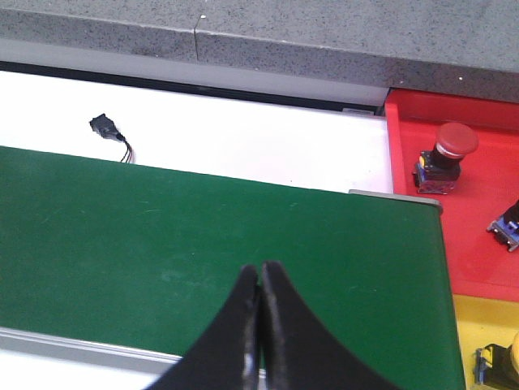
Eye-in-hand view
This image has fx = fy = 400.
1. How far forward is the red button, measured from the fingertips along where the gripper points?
25.3cm
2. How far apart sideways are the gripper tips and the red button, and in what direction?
Right by 17.9cm
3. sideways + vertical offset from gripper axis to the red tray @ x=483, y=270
Right by 20.3cm and down by 12.8cm
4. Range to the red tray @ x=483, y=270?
36.4cm
